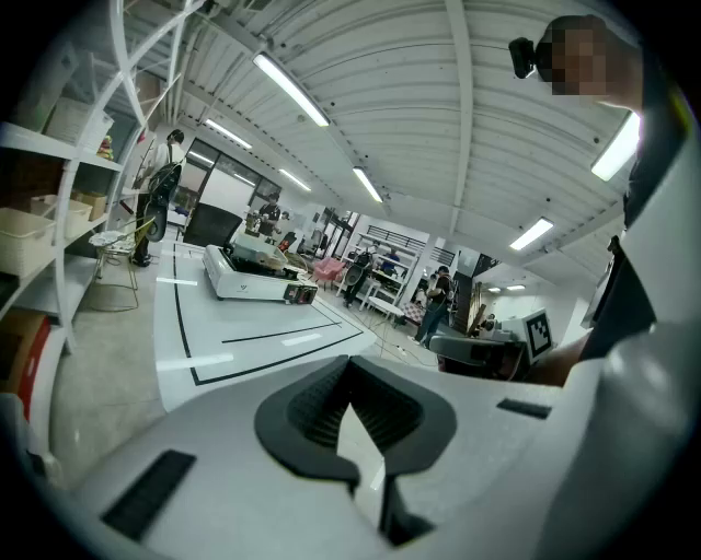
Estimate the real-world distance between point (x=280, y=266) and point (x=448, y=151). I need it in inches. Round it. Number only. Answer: 103
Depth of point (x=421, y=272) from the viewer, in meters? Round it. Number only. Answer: 4.12
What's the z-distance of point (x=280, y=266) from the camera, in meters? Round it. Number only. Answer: 0.48
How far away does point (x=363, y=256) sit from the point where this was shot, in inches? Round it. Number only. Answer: 146
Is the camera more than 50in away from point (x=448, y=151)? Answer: Yep
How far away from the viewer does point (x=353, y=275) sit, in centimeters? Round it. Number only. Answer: 368
